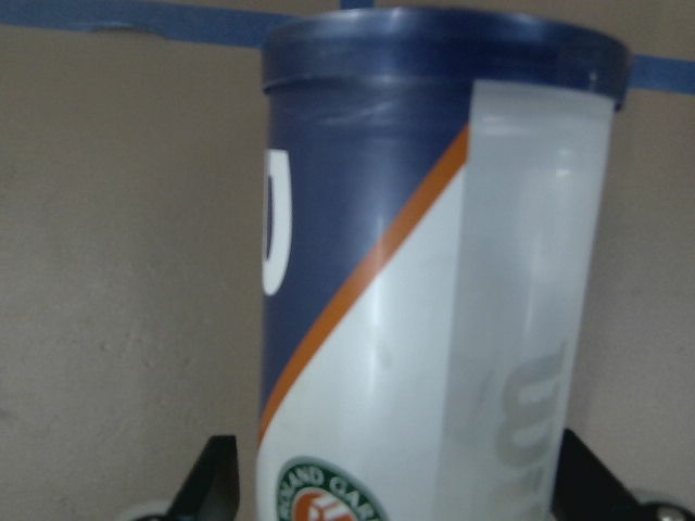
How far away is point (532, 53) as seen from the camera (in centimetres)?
9.0

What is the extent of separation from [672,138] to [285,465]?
0.499 feet

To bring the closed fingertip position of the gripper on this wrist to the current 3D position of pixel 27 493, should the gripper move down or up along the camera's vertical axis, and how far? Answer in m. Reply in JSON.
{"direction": "down", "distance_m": 0.022}

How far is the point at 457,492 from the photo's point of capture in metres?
0.10

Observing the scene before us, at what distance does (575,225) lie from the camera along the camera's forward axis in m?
0.11

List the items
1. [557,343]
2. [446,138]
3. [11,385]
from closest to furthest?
[446,138] < [557,343] < [11,385]

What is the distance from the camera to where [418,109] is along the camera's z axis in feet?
0.29

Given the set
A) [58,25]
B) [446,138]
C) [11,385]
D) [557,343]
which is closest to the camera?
[446,138]

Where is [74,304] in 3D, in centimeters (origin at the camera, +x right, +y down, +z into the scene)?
(-8.7, 1.3, 16.0)

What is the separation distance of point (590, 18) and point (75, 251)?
0.567 feet

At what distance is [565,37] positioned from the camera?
0.10m

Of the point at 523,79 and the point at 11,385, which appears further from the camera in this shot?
the point at 11,385

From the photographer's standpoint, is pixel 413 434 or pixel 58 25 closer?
pixel 413 434

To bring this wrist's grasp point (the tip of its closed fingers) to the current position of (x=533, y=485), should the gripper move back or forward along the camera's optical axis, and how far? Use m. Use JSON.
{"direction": "back", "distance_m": 0.048}

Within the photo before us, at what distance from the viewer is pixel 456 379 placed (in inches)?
3.80

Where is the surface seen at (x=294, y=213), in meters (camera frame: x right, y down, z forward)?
(-0.011, -0.010, 0.101)

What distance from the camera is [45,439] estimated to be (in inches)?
6.64

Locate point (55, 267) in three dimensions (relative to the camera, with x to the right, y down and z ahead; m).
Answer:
(-0.092, 0.002, 0.158)

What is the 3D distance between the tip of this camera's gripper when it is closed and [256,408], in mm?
45

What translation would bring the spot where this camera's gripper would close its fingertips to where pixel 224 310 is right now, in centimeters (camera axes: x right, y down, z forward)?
(-5.2, -4.2, 0.3)

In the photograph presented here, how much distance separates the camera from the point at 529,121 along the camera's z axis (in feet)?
0.30

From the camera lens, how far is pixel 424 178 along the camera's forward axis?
89mm

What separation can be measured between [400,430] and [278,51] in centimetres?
10.3

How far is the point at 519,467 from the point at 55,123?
156mm

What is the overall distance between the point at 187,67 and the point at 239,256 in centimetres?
5.8

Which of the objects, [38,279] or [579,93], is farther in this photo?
[38,279]
